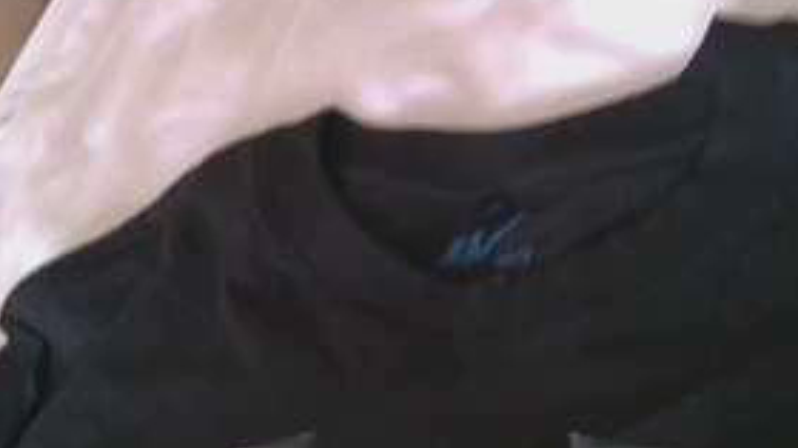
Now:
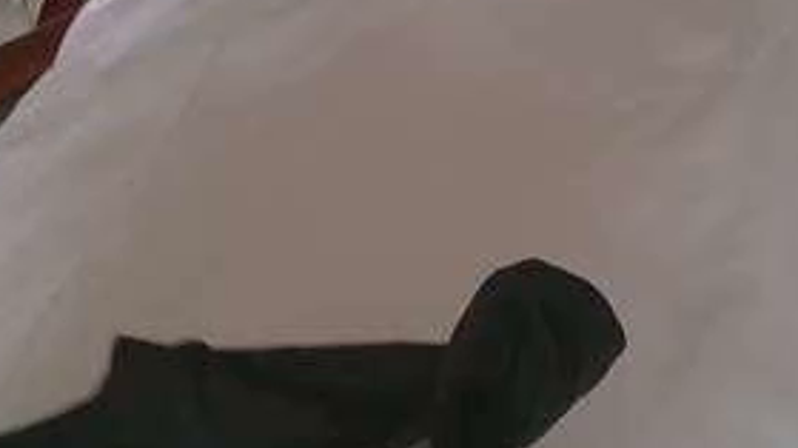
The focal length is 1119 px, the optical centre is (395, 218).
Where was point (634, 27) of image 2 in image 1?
out of view
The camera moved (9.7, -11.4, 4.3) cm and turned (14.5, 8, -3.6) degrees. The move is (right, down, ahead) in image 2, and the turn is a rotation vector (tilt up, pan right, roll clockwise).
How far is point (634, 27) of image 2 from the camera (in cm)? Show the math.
In image 1: out of view, so can't triangulate
Estimated depth ≈ 59.2 cm
